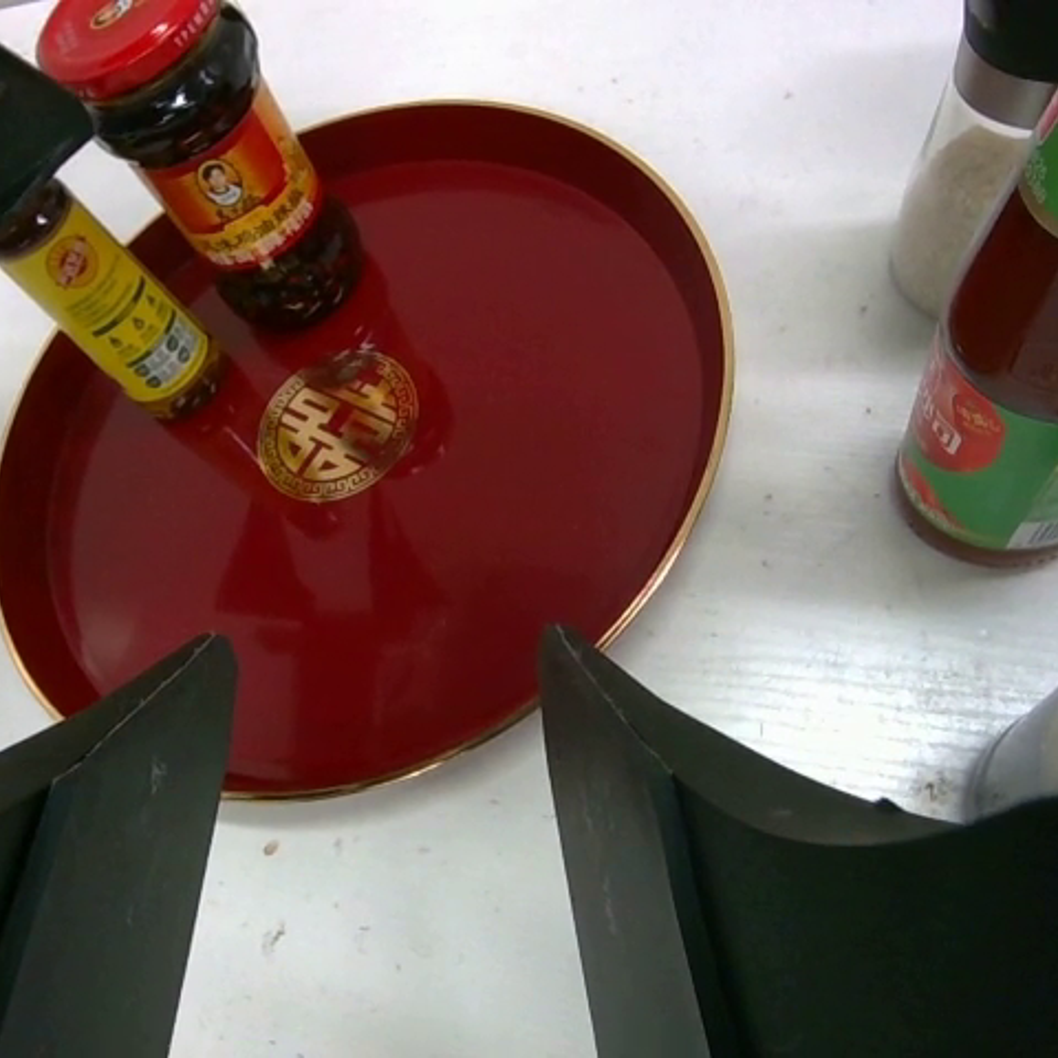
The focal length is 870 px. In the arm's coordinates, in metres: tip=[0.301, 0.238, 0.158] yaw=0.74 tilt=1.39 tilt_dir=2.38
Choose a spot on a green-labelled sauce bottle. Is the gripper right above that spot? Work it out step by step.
Green-labelled sauce bottle: pixel (1017, 375)
Where the gripper would land: (556, 805)
Offset right in the picture ≈ 0.123 m
Offset up in the picture ≈ 0.059 m
Picture right, in the arm's axes = (cos(yaw), sin(yaw)) = (cos(0.74), sin(0.74)) = (0.738, 0.674)
Picture up, in the arm's axes = (-sin(yaw), cos(yaw)) = (-0.674, 0.738)
Move = offset right × picture right + offset up × picture up = 0.123 × (0.738, 0.674) + 0.059 × (-0.674, 0.738) = (0.051, 0.126) m
New position = tip + move = (0.301, 0.238) + (0.051, 0.126) = (0.352, 0.364) m
Distance to move = √(0.051² + 0.126²) = 0.136 m
Lined up (within 0.02 m)? 0.136 ≥ 0.02, so no
